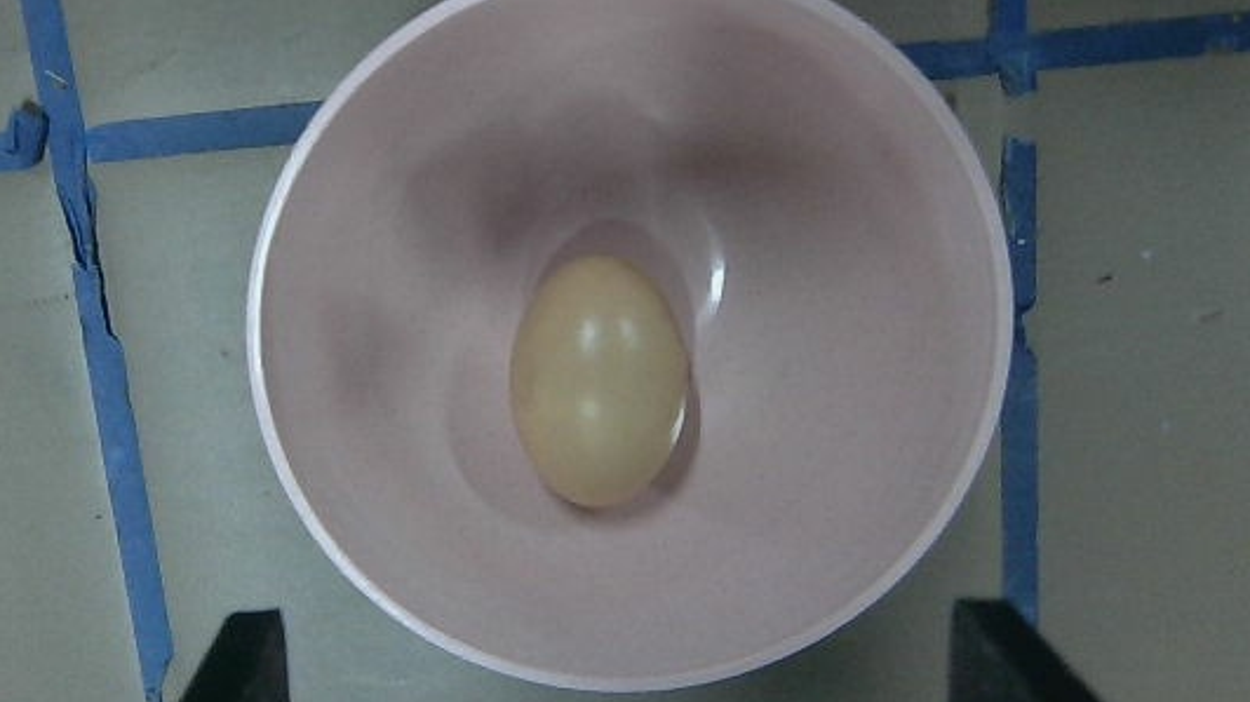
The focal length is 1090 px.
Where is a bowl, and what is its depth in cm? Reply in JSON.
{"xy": [684, 116], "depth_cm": 26.2}
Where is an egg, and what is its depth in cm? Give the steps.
Position in the image: (600, 355)
Endpoints: (599, 257), (599, 505)
Apparent size = 505 - 257 = 248 px
Real size ≈ 5.8 cm
Depth = focal length × real size / apparent size = 1090 × 5.8 / 248 = 25.5 cm
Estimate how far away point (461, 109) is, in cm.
25.3
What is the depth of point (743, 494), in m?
0.263
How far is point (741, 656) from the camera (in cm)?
22.8
